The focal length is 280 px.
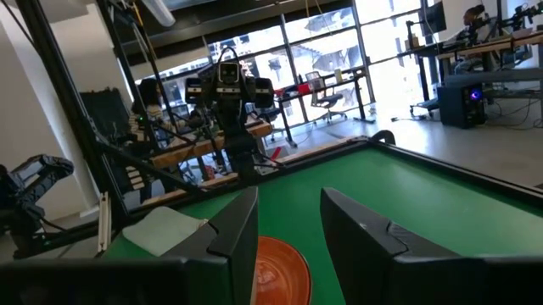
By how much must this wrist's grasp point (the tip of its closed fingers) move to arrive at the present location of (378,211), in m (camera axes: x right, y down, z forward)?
(0.176, 0.083, 0.366)

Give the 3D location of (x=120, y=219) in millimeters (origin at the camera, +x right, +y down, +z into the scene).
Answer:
(-405, 183, 745)

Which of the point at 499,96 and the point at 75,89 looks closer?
the point at 75,89

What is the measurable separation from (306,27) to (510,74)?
3.13 meters

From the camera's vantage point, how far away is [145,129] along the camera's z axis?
1931 mm

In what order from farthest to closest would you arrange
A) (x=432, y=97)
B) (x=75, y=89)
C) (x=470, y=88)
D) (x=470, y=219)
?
1. (x=432, y=97)
2. (x=470, y=88)
3. (x=75, y=89)
4. (x=470, y=219)

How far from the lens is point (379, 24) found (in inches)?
194.60

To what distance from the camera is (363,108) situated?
507.2cm

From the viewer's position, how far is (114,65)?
4.34 metres

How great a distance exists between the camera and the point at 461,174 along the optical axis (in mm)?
500

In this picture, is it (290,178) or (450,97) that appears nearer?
(290,178)

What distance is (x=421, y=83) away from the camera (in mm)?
4519

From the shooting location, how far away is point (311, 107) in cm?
506.6

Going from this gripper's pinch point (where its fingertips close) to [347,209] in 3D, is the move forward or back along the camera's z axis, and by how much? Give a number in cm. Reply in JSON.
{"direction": "back", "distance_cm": 2.5}

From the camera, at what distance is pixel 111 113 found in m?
3.68

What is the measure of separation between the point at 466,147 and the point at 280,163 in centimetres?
290.2

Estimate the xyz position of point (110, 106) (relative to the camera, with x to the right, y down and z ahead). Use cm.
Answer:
(-213.4, -61.7, 366.9)

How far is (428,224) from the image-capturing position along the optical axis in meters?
0.41

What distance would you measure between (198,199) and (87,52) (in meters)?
4.69

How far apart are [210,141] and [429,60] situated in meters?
4.09

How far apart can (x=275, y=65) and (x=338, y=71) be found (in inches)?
44.65

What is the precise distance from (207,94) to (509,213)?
1.781 feet

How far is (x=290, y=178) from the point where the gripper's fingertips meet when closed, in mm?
647

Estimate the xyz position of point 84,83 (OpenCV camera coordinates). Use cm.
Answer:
(-291.4, -108.2, 429.1)

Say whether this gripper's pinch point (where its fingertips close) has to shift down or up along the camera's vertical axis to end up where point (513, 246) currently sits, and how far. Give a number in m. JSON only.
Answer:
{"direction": "down", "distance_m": 0.092}

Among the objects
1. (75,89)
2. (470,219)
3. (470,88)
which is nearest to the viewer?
(470,219)

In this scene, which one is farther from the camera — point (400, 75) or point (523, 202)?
point (400, 75)
